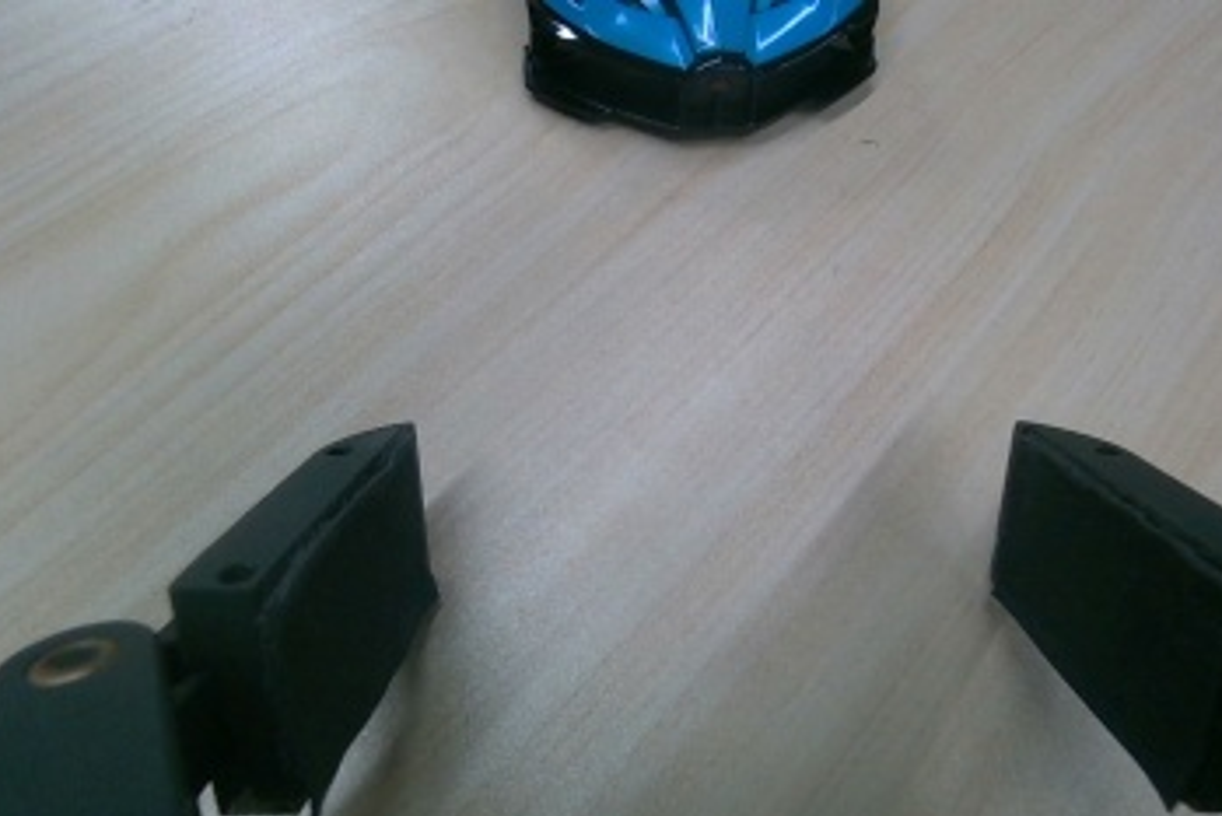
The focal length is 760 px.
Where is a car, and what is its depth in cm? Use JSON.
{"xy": [684, 68], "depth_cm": 13.0}
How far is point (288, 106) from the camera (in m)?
0.142
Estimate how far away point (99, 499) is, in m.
0.107
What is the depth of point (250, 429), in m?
0.113
